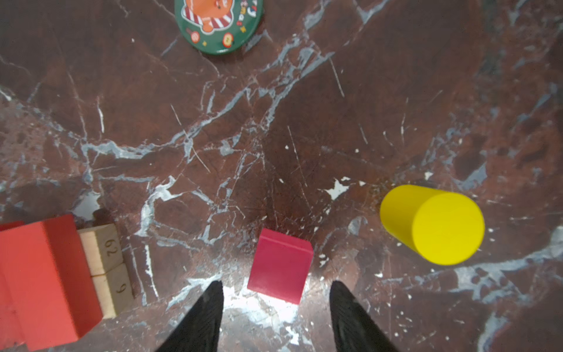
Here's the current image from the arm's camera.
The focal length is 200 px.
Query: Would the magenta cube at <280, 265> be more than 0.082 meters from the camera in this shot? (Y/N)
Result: Y.
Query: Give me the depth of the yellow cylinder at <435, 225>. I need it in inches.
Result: 3.4 inches.
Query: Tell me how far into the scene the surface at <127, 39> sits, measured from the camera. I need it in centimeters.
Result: 11.8 centimeters.
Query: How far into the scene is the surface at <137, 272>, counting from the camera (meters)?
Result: 0.128 meters.
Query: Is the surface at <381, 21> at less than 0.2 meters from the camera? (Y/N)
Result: Y.
